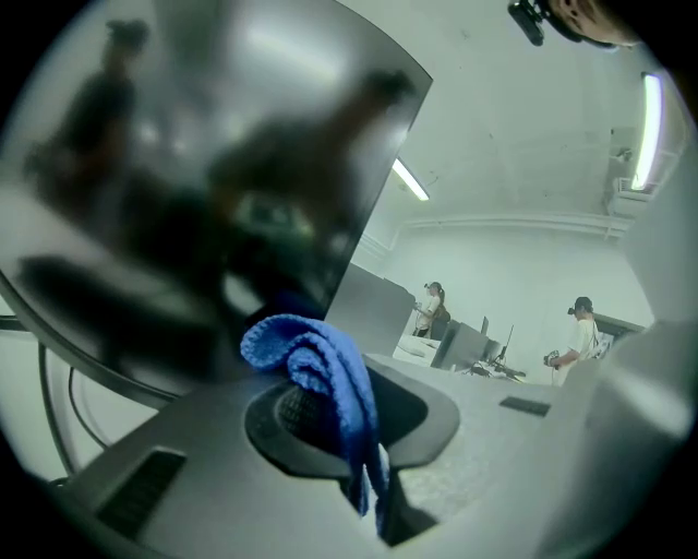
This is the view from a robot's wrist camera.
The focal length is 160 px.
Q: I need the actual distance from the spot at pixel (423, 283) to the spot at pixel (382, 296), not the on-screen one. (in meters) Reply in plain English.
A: The spot at pixel (423, 283) and the spot at pixel (382, 296) sit about 3.24 m from each other.
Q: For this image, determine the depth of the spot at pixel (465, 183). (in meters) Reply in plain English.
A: From the lens, the spot at pixel (465, 183) is about 2.38 m away.
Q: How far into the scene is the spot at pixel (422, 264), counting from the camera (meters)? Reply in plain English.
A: The range from the camera to the spot at pixel (422, 264) is 3.34 m.
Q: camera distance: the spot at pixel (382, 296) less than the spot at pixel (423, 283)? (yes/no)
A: yes
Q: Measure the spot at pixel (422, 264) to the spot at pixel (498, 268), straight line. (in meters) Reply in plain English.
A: The spot at pixel (422, 264) and the spot at pixel (498, 268) are 1.49 m apart.
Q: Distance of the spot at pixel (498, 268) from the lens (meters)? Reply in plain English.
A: Along the camera's viewing axis, the spot at pixel (498, 268) is 2.16 m out.
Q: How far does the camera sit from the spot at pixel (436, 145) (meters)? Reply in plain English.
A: In this image, the depth of the spot at pixel (436, 145) is roughly 1.97 m.
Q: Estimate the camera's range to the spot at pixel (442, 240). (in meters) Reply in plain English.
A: The distance from the camera to the spot at pixel (442, 240) is 3.12 m.
